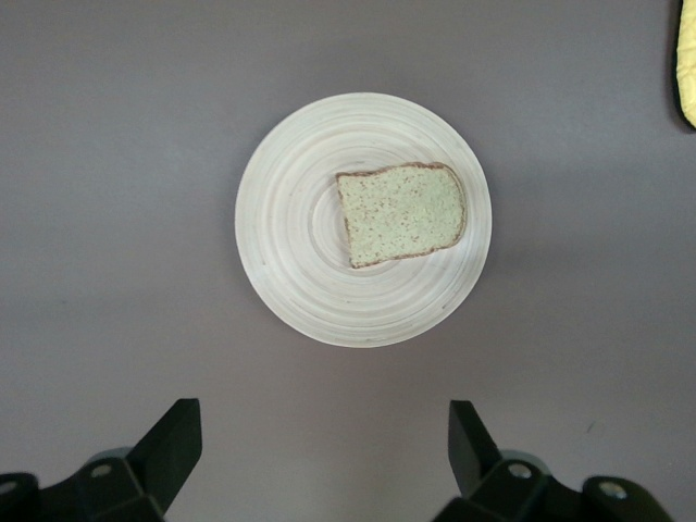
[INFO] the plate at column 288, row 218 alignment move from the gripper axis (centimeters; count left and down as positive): +6.6, -8.9
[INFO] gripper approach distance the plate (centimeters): 35.6
